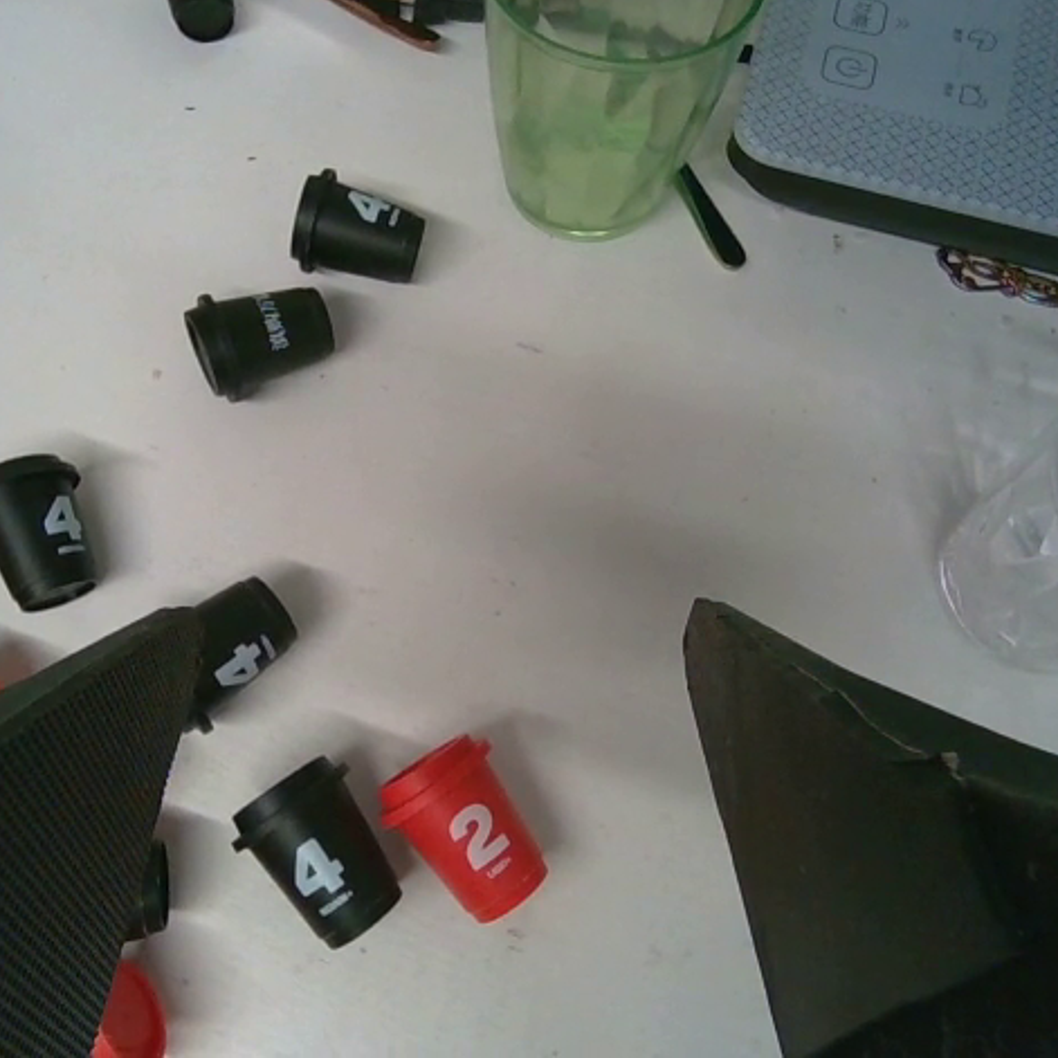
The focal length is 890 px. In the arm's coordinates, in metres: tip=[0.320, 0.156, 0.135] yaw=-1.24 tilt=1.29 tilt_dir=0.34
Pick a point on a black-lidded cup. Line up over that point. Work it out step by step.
Black-lidded cup: at (304, 827)
Spot straight below the gripper: (436, 742)
Error right in the picture ≈ -0.034 m
Error up in the picture ≈ -0.024 m
Picture right, in the arm's axes = (cos(yaw), sin(yaw)) = (cos(-1.24), sin(-1.24)) = (0.325, -0.946)
Picture up, in the arm's axes = (-sin(yaw), cos(yaw)) = (0.946, 0.325)
Move = error right × picture right + error up × picture up = -0.034 × (0.325, -0.946) + (-0.024) × (0.946, 0.325) = (-0.034, 0.024) m
Target = tip + move = (0.320, 0.156) + (-0.034, 0.024) = (0.286, 0.180) m
Distance to move = √((-0.034)² + 0.024²) = 0.042 m
Lined up before the move (within 0.02 m)? 0.042 ≥ 0.02, so no
